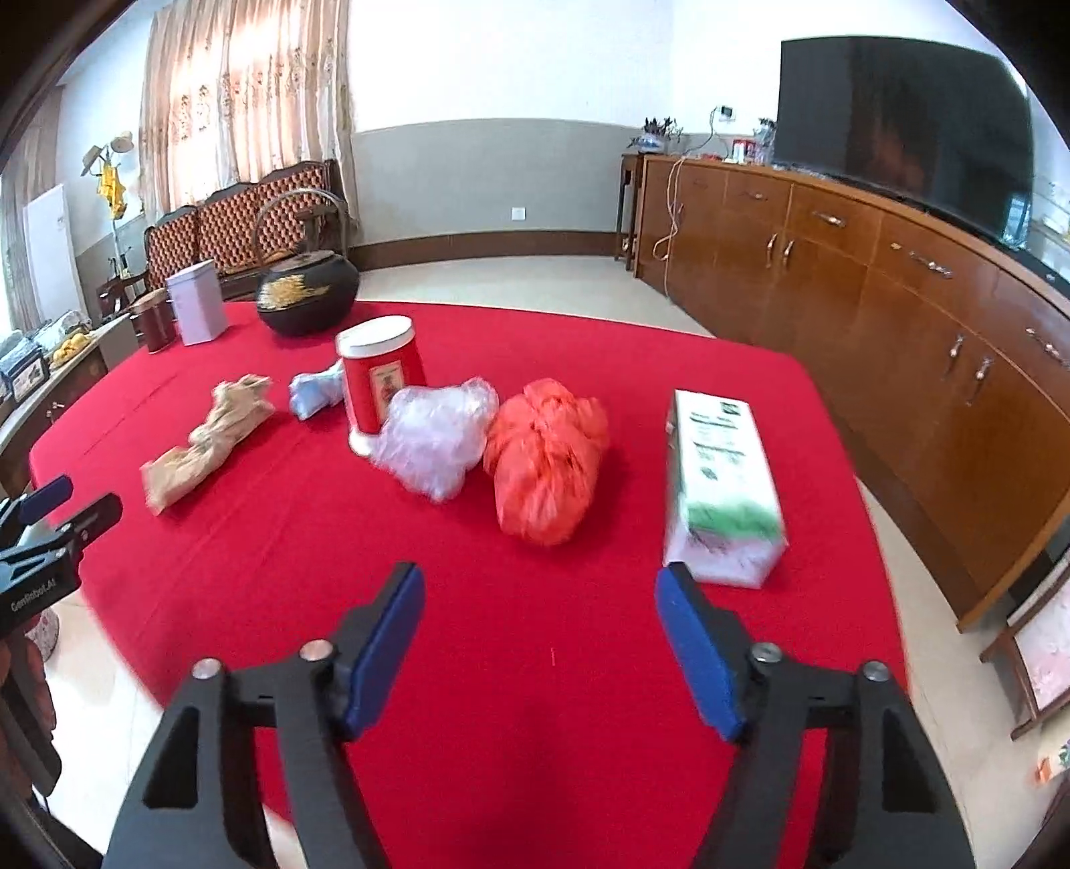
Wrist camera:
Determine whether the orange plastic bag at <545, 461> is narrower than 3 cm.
Nope.
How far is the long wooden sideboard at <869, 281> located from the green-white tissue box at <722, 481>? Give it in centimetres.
Around 106.5 cm.
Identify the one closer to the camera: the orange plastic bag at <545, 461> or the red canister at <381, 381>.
The orange plastic bag.
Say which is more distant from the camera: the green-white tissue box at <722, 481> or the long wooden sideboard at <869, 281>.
The long wooden sideboard.
